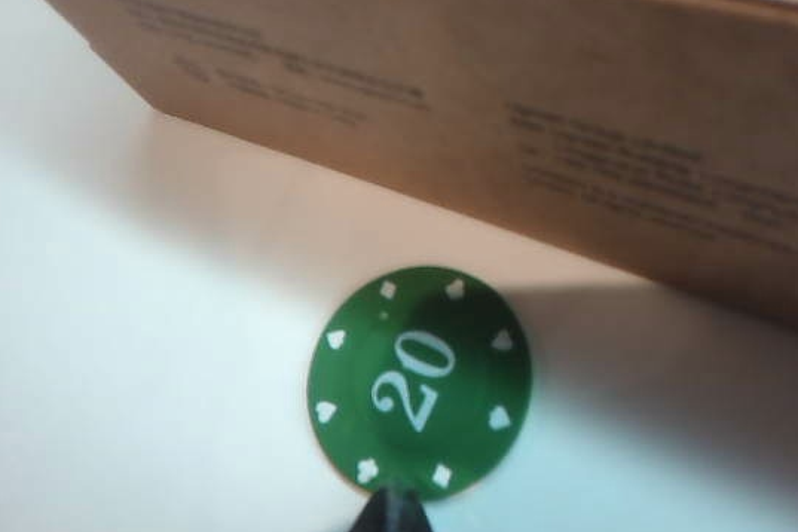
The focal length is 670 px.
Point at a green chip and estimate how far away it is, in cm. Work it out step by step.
Location: (418, 381)
Edge pixels: (311, 362), (529, 401)
Span in pixels = sqrt((529 - 311)^2 + (401 - 362)^2) = 221 px
Physical span ≈ 3.9 cm
Distance = focal length * physical span / span in pixels = 670 * 3.9 / 221 = 11.8 cm
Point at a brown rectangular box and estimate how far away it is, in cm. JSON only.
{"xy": [571, 98], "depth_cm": 7.3}
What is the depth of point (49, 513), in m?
0.121
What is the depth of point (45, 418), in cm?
12.8
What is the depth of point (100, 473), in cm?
12.2
